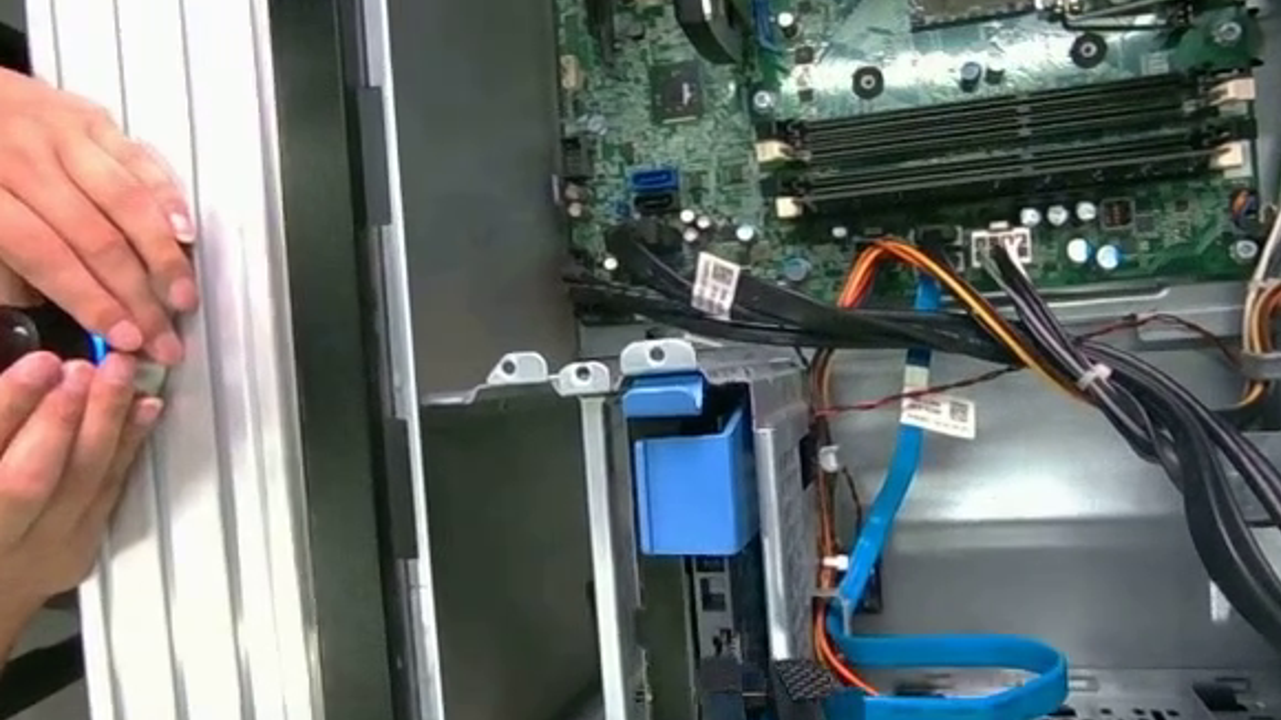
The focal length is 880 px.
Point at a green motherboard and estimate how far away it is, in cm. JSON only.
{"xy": [847, 32], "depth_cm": 32.2}
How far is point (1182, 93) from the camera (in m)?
0.287
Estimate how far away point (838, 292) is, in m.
0.324
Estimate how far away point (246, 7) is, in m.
0.413
